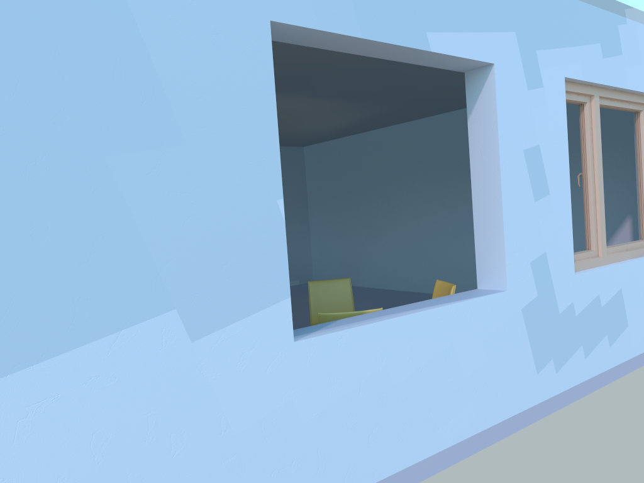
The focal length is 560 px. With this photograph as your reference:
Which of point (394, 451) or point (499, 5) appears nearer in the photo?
point (394, 451)

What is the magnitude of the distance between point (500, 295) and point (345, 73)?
2866mm

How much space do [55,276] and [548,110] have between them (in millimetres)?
2949

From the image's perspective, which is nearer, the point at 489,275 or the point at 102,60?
the point at 102,60

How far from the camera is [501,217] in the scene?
3.12m

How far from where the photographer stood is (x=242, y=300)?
81.8 inches

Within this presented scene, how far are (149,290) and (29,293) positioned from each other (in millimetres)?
361

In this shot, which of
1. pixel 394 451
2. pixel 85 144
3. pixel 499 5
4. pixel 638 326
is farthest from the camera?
pixel 638 326

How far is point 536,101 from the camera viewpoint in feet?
11.0

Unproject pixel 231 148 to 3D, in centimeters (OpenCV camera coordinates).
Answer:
(-33, -34, 205)

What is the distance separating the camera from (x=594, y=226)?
3.94 m

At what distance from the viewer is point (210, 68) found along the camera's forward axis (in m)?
2.01

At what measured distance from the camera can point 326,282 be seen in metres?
4.44

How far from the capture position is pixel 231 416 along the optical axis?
2.04 m

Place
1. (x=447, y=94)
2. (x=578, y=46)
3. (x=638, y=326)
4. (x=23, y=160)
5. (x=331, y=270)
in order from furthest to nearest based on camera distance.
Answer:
(x=331, y=270)
(x=447, y=94)
(x=638, y=326)
(x=578, y=46)
(x=23, y=160)

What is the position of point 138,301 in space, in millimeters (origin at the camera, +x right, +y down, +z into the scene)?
(-604, 198, 1836)

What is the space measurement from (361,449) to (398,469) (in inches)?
10.6

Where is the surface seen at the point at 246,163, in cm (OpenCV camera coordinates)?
(-28, -29, 209)

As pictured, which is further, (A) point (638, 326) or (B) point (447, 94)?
(B) point (447, 94)

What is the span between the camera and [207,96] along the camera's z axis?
78.7 inches

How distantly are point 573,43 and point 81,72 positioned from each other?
313cm

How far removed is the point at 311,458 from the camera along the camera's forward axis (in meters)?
2.27

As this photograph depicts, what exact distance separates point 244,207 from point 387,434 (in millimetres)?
1249
